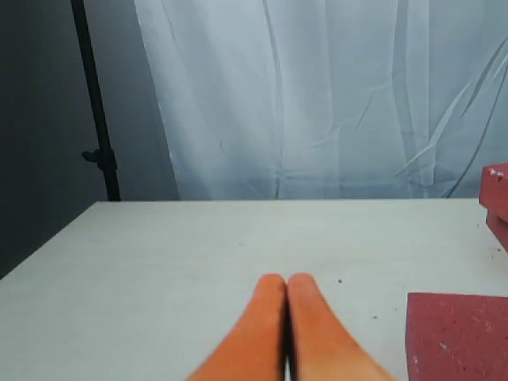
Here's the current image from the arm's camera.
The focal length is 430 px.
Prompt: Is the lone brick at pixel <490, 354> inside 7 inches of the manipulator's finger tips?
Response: No

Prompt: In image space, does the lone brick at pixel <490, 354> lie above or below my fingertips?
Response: Below

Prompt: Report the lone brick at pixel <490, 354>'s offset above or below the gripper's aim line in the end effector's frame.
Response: Down by 5.9 inches

